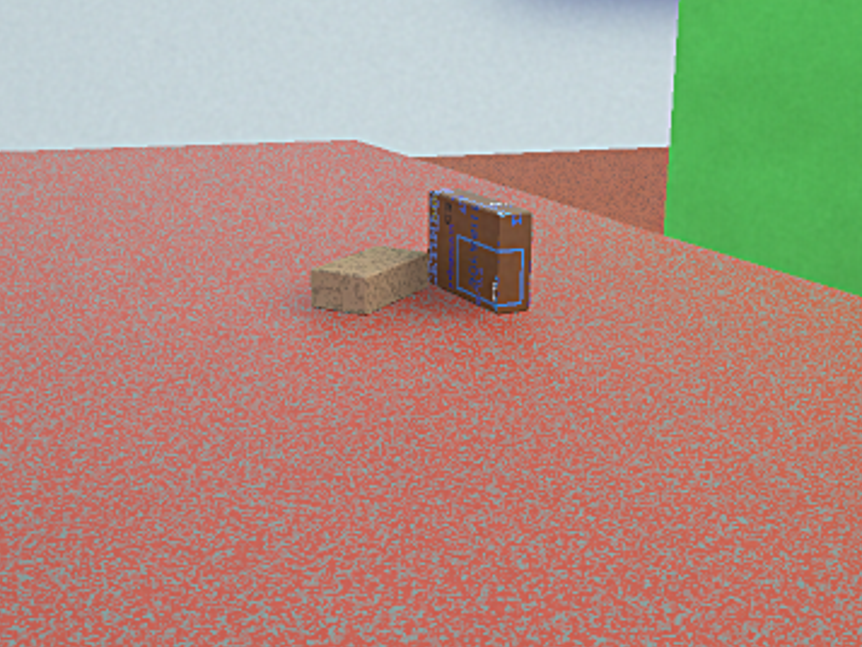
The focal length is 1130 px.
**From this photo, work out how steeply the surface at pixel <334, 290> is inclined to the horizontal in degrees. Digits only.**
90

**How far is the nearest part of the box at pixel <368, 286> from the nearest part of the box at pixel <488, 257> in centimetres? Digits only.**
0.5

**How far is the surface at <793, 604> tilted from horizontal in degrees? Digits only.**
0

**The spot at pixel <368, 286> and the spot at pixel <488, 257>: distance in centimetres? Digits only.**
4.9

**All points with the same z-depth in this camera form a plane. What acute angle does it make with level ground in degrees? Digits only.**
74

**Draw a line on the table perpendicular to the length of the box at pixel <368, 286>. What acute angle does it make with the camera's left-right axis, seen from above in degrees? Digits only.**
27

